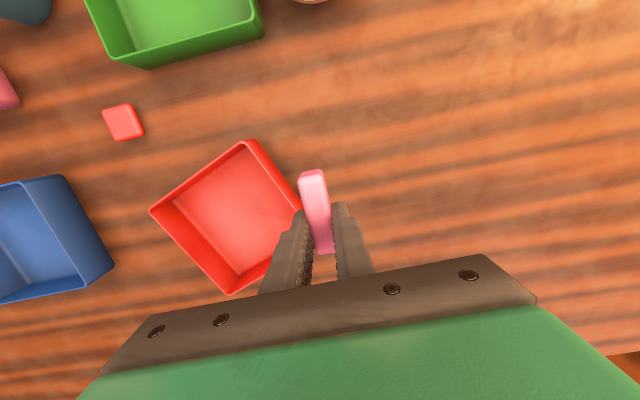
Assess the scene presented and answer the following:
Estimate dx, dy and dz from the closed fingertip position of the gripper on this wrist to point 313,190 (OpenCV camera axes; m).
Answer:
(-0.006, -0.022, -0.032)

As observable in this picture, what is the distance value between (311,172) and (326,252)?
0.191 ft

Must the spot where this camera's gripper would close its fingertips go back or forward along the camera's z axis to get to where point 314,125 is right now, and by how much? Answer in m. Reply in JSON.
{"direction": "forward", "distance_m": 0.121}

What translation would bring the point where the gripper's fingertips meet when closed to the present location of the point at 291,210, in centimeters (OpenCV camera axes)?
(-4.4, 0.0, 15.5)

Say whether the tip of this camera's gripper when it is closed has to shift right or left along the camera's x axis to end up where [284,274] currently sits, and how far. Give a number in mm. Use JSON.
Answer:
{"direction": "left", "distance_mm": 18}

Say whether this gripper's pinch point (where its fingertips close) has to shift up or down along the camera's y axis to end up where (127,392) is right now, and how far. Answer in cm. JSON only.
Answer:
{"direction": "down", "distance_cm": 2.8}

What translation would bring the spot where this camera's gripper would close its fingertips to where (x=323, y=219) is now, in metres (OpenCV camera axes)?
(0.000, -0.002, -0.026)

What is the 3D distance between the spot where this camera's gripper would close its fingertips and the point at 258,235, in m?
0.197

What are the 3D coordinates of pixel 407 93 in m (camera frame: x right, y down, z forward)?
(0.111, -0.135, 0.293)

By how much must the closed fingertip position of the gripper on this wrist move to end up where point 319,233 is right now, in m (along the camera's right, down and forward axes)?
(-0.002, 0.008, -0.022)

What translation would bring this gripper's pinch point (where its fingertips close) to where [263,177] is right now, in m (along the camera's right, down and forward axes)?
(-0.081, -0.047, 0.140)

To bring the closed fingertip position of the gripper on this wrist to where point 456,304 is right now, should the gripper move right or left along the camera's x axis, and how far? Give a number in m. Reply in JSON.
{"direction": "right", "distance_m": 0.030}

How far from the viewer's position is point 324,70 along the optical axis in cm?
28.6

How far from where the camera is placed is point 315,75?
0.945 ft

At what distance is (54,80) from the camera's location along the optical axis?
0.962ft

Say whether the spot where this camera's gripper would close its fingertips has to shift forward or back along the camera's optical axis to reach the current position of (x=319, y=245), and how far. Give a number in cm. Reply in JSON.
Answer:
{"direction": "back", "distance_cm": 2.0}

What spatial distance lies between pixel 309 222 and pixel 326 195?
0.89 inches

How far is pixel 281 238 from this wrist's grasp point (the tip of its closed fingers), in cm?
5.3

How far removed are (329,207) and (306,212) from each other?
1.6 cm

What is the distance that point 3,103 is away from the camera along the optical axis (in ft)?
0.932
